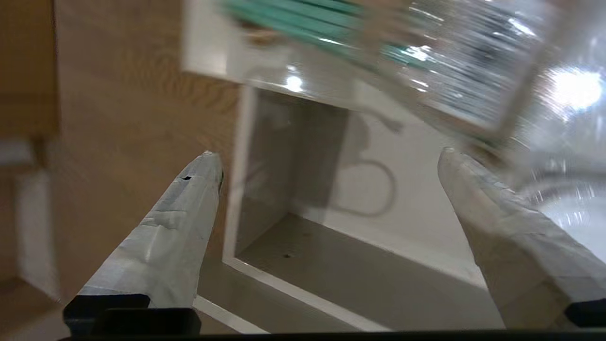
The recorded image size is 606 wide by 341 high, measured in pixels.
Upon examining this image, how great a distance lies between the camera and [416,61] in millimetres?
154

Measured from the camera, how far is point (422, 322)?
33.6 cm

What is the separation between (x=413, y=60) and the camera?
15.4 centimetres

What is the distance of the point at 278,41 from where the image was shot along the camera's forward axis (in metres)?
0.231

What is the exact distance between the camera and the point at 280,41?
9.06 inches
